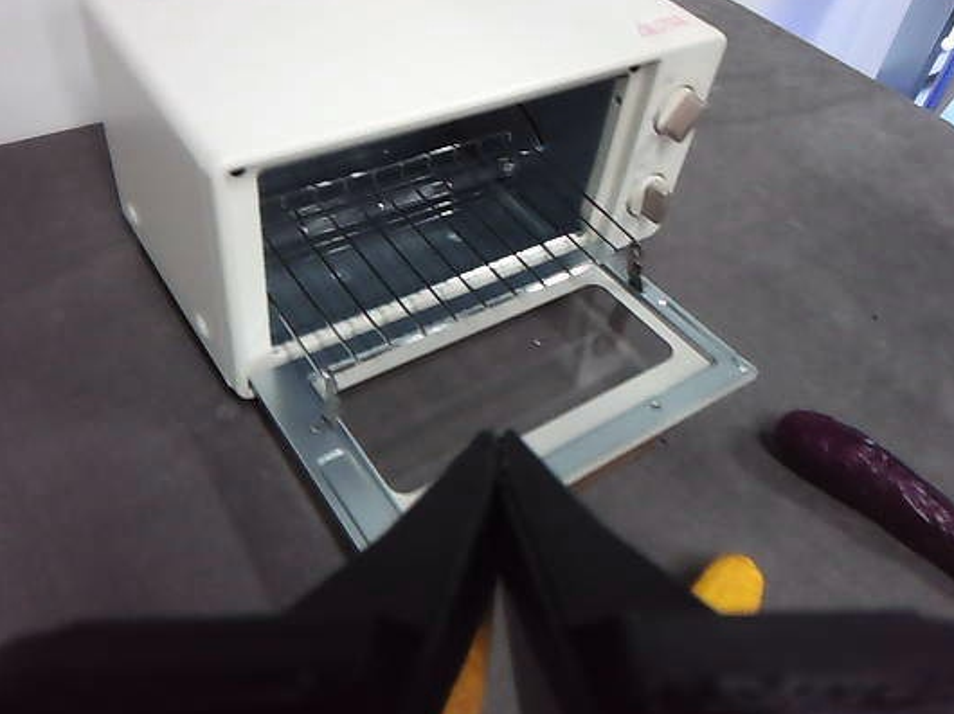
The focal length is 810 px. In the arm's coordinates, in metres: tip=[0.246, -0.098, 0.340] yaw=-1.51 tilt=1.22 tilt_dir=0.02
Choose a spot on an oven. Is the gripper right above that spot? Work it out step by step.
Oven: at (393, 132)
Where the gripper would land: below the picture
Gap right in the picture ≈ -0.043 m
Gap up in the picture ≈ 0.310 m
Picture right, in the arm's axes = (cos(yaw), sin(yaw)) = (cos(-1.51), sin(-1.51)) = (0.061, -0.998)
Picture up, in the arm's axes = (-sin(yaw), cos(yaw)) = (0.998, 0.061)
Move = gap right · picture right + gap up · picture up = -0.043 · (0.061, -0.998) + 0.310 · (0.998, 0.061) = (0.307, 0.062) m
New position = tip + move = (0.246, -0.098) + (0.307, 0.062) = (0.553, -0.036) m
Length of the move = √(0.307² + 0.062²) = 0.313 m
Lined up (within 0.02 m)? 0.313 ≥ 0.02, so no
